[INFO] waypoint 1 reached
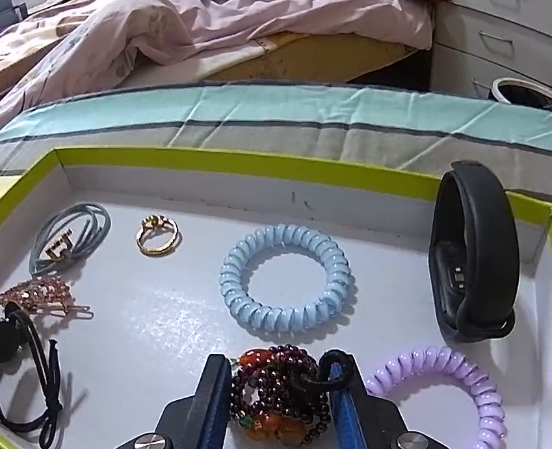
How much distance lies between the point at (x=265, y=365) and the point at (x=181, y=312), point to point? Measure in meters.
approx. 0.055 m
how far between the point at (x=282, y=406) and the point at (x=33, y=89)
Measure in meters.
approx. 0.613 m
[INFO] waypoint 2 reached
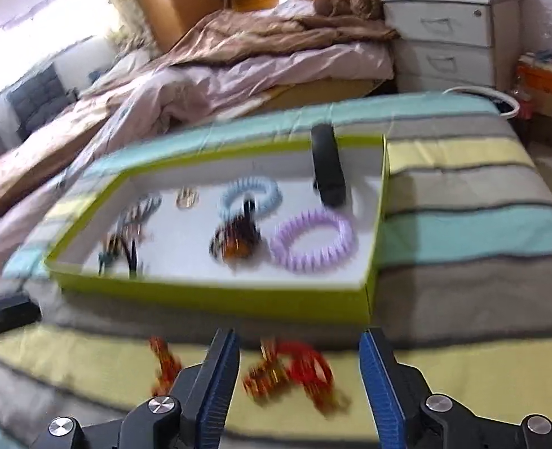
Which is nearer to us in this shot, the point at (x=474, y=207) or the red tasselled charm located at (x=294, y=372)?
the red tasselled charm located at (x=294, y=372)
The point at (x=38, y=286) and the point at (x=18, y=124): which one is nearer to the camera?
the point at (x=38, y=286)
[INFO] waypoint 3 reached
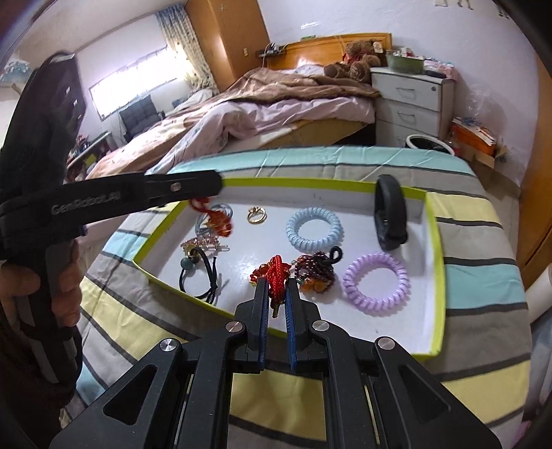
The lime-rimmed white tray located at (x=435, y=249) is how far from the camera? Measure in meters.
approx. 0.128 m
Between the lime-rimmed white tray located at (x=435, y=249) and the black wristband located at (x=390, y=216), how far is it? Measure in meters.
approx. 0.047 m
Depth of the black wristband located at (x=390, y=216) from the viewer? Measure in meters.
approx. 0.144 m
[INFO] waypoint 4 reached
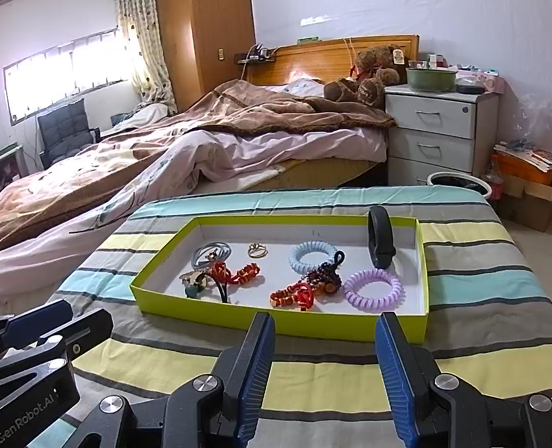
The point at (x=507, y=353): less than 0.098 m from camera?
no
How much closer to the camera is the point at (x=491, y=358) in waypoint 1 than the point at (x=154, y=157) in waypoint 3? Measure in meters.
0.605 m
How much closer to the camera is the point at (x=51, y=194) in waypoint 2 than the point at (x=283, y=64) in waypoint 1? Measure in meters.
0.177 m
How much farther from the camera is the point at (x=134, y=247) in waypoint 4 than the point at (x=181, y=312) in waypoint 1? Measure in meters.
0.282 m
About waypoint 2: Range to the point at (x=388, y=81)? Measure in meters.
approx. 1.212 m
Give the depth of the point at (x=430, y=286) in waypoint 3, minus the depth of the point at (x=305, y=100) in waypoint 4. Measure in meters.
-1.302 m
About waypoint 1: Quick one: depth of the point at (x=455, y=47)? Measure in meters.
approx. 0.983 m
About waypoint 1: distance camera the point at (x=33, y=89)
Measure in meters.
approx. 0.514 m
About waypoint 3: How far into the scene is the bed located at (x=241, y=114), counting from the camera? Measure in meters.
approx. 0.697 m
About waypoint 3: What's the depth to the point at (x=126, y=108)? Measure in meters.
approx. 1.766 m
